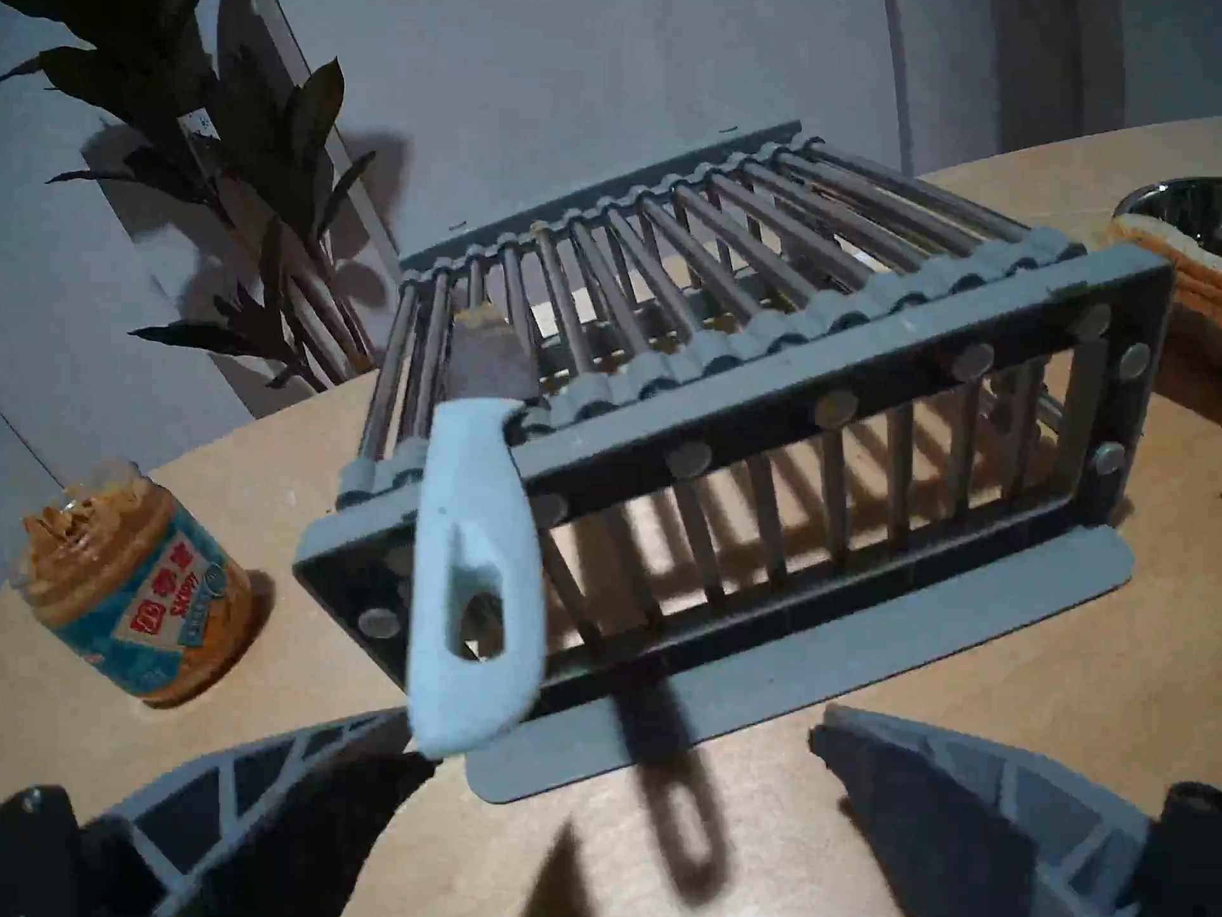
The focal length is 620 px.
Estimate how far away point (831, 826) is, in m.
0.149
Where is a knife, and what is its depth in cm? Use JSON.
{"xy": [473, 568], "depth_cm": 9.6}
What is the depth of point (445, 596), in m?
0.088
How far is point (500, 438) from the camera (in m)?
0.137
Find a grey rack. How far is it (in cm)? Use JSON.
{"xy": [755, 376], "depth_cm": 13.2}
